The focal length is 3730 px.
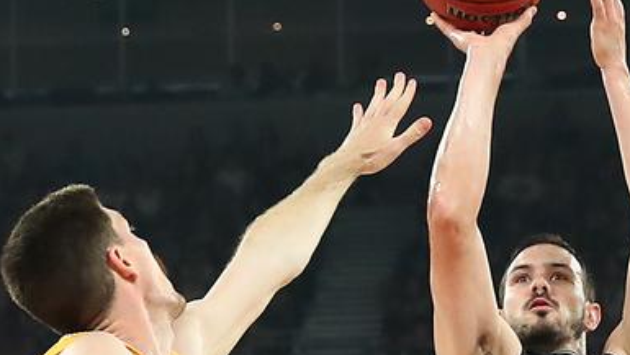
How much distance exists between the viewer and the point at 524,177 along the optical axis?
1395 inches

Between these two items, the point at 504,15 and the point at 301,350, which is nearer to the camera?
the point at 504,15

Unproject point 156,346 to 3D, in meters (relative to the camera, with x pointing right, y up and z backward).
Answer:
(-0.35, -0.37, -8.15)

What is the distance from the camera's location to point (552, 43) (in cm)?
3596

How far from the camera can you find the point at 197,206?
36290 mm

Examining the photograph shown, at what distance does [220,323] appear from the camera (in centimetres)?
1000

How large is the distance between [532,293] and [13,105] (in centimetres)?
2721

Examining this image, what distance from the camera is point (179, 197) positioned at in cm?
3645

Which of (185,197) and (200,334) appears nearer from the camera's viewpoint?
(200,334)

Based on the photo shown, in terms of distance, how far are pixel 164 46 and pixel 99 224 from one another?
2916cm

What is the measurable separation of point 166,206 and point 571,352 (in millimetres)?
25721

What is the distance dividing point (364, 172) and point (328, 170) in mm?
159

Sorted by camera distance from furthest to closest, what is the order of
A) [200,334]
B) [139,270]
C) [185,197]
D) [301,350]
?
[185,197]
[301,350]
[200,334]
[139,270]

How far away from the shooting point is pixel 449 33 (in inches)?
418

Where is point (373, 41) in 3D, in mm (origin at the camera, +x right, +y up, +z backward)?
(577, 1331, -36533)

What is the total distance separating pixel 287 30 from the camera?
121ft

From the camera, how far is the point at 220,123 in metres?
37.3

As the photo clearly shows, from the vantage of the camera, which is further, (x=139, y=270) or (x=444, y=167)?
(x=444, y=167)

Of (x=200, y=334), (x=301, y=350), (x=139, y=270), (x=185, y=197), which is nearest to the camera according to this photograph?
(x=139, y=270)

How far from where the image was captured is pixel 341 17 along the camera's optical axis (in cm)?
3622

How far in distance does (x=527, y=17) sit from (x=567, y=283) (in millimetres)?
785

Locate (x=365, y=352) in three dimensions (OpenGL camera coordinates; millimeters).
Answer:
(422, -1456, -30993)

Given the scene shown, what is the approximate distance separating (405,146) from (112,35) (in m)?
26.3
